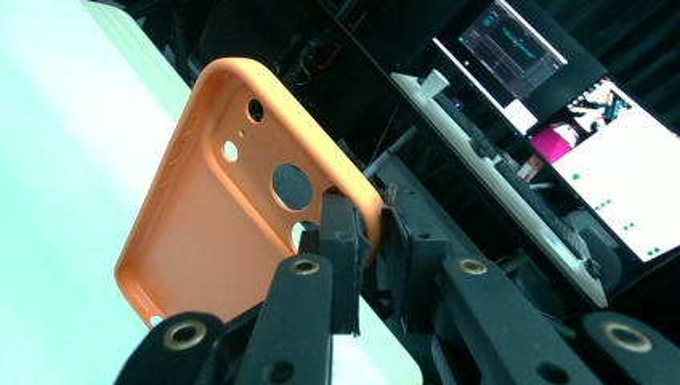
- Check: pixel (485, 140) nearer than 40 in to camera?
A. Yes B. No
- B. No
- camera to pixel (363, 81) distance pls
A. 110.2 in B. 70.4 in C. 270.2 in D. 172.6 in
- B. 70.4 in
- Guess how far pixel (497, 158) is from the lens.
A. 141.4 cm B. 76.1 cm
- A. 141.4 cm
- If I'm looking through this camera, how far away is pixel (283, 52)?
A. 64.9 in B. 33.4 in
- A. 64.9 in
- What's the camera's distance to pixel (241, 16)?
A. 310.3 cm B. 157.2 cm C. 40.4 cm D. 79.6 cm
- B. 157.2 cm
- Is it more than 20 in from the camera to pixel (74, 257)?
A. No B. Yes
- A. No
